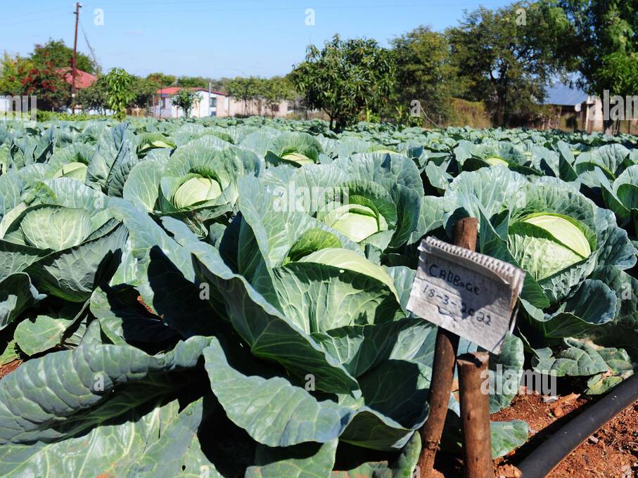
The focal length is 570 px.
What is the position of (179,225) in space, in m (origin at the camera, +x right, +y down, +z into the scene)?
(-0.64, -0.06, 2.58)

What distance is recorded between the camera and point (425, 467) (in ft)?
7.47

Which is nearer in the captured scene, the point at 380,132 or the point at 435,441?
the point at 435,441

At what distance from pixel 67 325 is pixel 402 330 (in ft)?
6.94

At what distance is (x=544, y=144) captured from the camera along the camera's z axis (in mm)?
12593

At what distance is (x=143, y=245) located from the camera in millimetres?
2733

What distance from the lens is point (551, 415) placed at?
10.6ft

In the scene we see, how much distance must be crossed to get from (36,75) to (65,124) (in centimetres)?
4110

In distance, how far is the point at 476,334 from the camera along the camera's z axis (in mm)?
1914

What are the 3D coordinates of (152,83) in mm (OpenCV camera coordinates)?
(-20799, -19436, 70280)

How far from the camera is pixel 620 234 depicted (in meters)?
3.69

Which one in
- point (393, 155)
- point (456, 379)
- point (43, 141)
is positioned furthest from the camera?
point (43, 141)

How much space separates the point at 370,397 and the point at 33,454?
4.53 ft

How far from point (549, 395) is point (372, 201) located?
1.56 meters

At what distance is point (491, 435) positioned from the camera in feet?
8.03

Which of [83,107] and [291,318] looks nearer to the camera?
[291,318]

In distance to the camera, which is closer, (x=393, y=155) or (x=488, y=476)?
(x=488, y=476)

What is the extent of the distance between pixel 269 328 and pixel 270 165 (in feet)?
10.2

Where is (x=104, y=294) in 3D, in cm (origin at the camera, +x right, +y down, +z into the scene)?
(-116, 30, 305)

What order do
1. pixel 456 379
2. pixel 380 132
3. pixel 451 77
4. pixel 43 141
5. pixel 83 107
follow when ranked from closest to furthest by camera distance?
pixel 456 379 → pixel 43 141 → pixel 380 132 → pixel 451 77 → pixel 83 107

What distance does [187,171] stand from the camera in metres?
4.04

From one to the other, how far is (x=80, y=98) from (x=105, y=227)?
205 feet

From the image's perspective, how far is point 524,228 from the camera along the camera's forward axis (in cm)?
346
